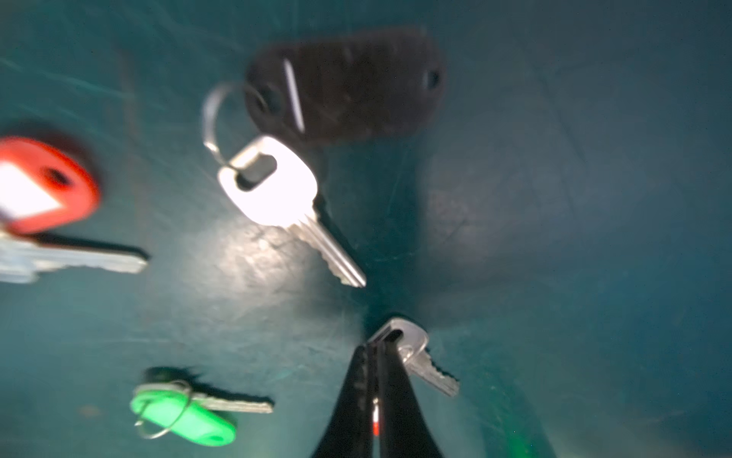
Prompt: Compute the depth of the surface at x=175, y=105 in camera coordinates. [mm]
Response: Around 67 mm.

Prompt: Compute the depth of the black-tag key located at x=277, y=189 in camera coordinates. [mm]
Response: Around 76 mm.

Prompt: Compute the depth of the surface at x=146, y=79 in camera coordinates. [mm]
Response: Around 65 mm.

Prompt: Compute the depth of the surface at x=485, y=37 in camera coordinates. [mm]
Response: Around 65 mm.

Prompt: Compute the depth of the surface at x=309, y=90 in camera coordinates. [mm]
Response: Around 67 mm.

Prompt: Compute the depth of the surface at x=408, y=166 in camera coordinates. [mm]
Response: Around 77 mm.

